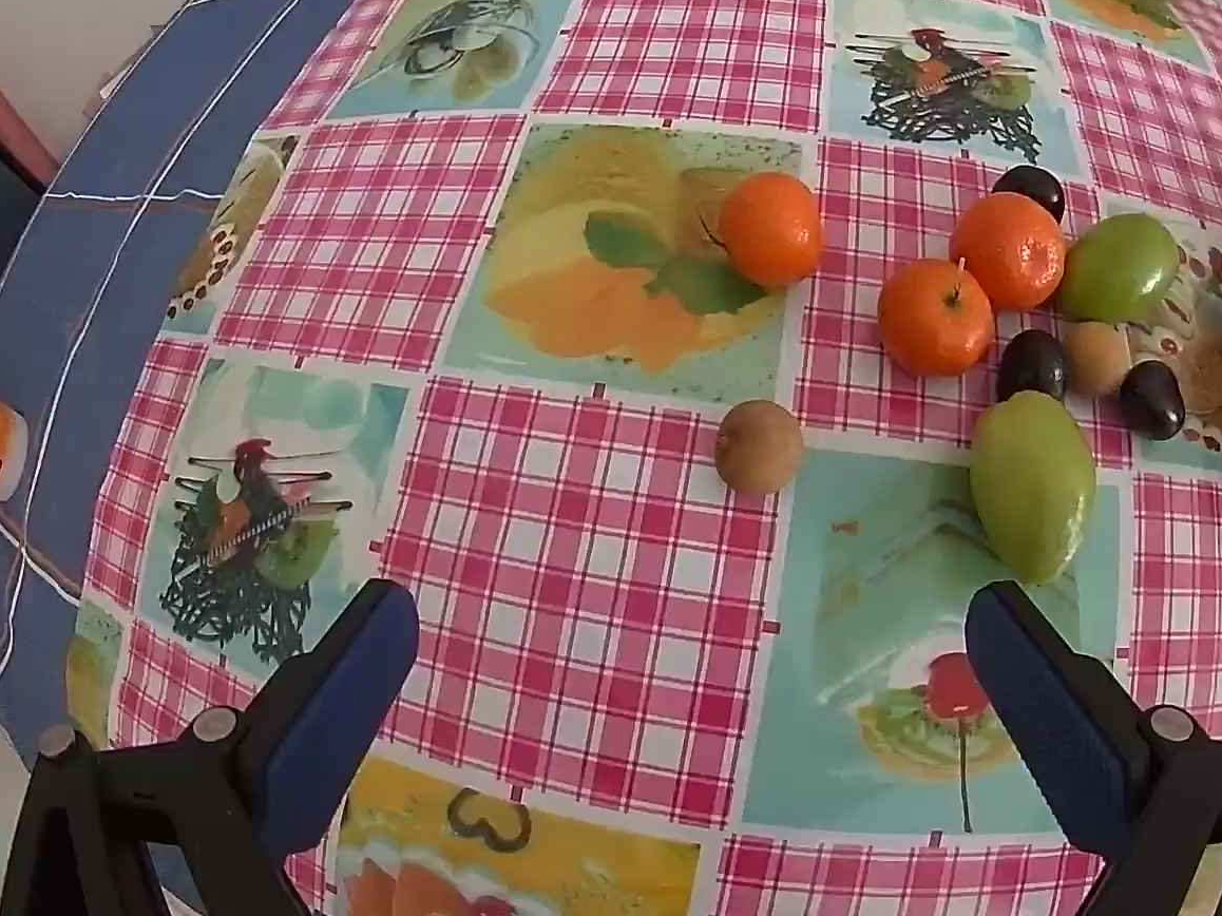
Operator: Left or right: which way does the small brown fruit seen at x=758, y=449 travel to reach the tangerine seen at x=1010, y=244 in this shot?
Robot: Right
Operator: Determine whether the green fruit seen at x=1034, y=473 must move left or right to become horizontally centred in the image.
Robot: Left
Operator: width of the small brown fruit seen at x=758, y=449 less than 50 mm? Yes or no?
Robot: Yes
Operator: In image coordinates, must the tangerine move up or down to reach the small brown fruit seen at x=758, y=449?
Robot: Down
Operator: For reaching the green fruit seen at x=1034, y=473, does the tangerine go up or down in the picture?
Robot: Down
